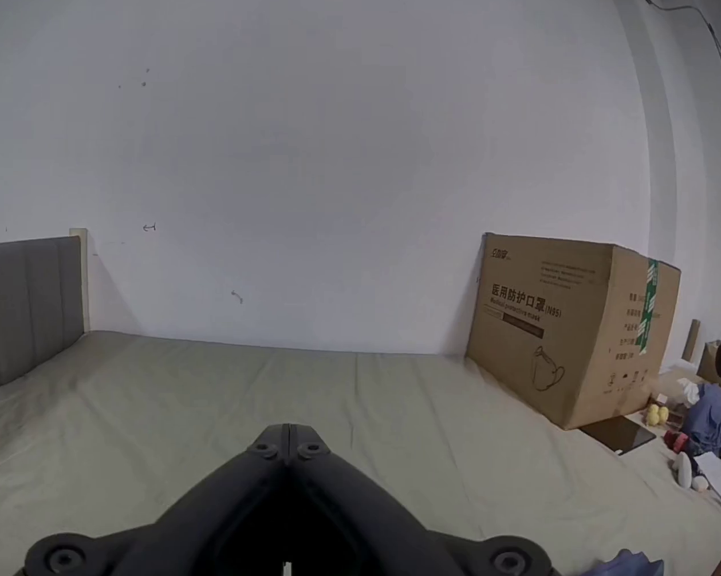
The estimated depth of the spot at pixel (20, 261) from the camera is 51.1 cm.
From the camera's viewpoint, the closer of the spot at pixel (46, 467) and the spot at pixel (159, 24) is the spot at pixel (46, 467).
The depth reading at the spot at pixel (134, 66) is 80.0 cm.
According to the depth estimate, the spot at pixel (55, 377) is 54.9 cm from the camera.
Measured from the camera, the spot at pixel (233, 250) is 102.8 cm away.
